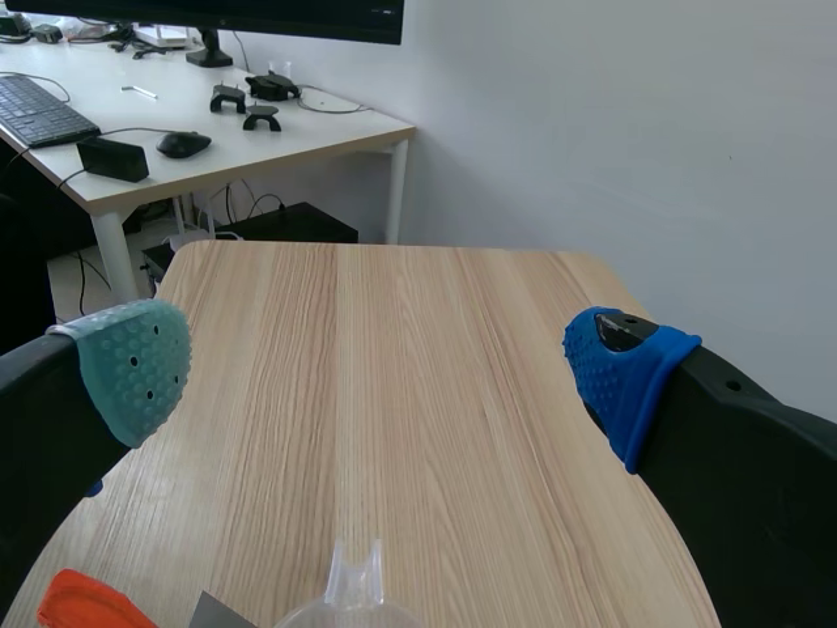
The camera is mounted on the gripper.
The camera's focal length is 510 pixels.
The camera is 36.6 centimeters above the tabletop.
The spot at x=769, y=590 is 29.9 centimeters above the tabletop.
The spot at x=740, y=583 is 29.4 centimeters above the tabletop.
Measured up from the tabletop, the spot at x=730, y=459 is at 30.8 centimeters.
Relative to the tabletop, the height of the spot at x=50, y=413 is 29.8 centimeters.
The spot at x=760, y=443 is 31.5 centimeters above the tabletop.
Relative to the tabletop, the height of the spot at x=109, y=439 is 28.4 centimeters.
